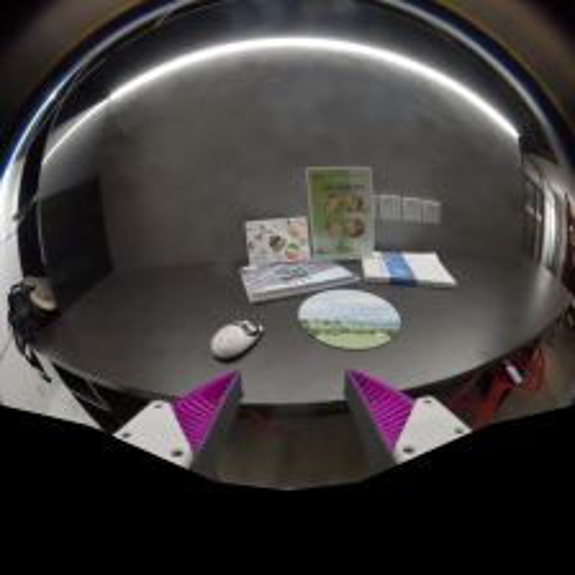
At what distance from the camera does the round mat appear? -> Depth: 44.6 centimeters.
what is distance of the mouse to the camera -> I'd say 36.6 centimeters.
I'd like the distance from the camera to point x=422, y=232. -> The depth is 77.7 centimeters.
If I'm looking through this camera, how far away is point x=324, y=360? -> About 35.0 centimeters.
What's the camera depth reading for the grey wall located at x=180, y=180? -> Close to 70.0 centimeters.
